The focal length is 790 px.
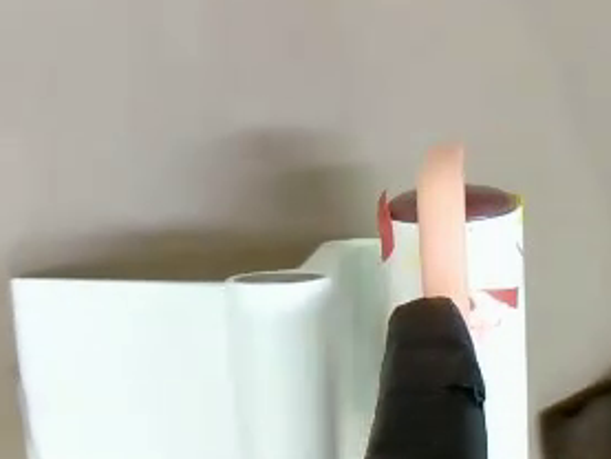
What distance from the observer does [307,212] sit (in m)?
0.299

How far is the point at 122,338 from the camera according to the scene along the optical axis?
228 millimetres

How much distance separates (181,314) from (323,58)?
12.7 cm

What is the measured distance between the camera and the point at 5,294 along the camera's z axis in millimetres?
246

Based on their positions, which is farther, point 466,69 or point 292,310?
point 466,69

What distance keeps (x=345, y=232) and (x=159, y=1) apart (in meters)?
0.111

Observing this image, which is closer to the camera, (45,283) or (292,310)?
(292,310)

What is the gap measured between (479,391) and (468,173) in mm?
201

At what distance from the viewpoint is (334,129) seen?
30.3 centimetres

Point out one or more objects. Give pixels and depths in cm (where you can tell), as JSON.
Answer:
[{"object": "roller", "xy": [484, 276]}, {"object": "stand", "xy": [166, 442], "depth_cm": 22.3}]

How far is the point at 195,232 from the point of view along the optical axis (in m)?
0.277

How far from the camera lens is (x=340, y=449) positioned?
0.204 meters

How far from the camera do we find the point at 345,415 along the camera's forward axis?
20.6cm

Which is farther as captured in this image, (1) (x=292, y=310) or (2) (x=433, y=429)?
(1) (x=292, y=310)

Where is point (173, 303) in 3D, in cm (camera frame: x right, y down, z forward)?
(-3.7, 2.0, 21.9)

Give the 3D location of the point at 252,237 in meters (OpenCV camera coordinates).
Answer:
(-0.019, 0.002, 0.288)

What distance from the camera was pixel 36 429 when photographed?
0.809 ft

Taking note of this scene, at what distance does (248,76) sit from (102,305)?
102 millimetres
